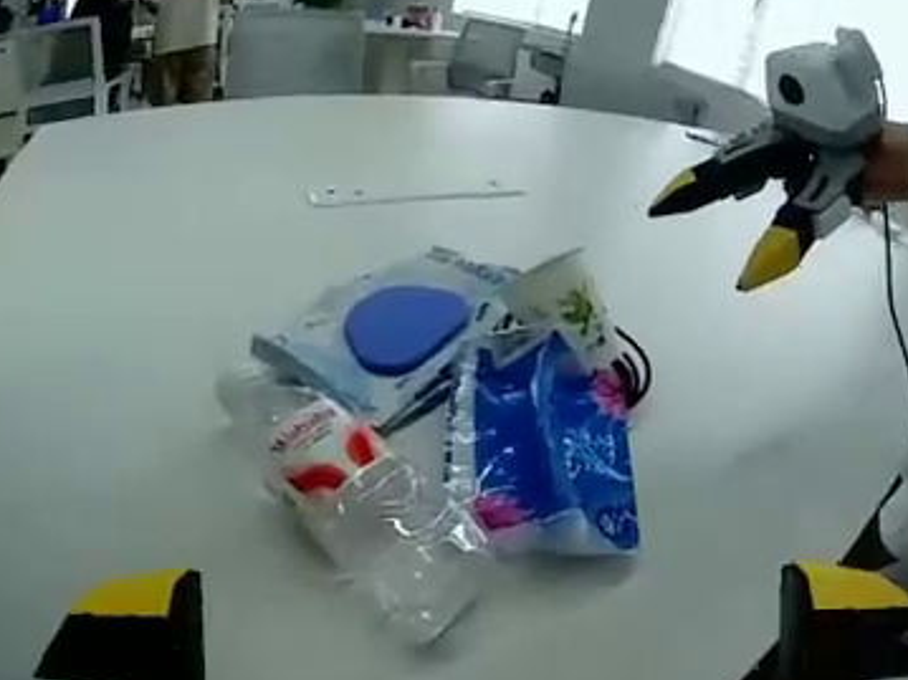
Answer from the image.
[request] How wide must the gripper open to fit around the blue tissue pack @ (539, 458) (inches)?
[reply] Something like 4.2 inches.
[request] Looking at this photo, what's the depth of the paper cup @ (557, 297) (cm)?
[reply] I'd say 34.5 centimeters.
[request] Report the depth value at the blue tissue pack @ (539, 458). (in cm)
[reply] Around 27.1 centimeters.
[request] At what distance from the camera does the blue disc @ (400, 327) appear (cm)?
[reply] That's 37.9 centimeters.
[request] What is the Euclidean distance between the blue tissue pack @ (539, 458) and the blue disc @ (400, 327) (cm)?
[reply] approx 15.7 centimeters
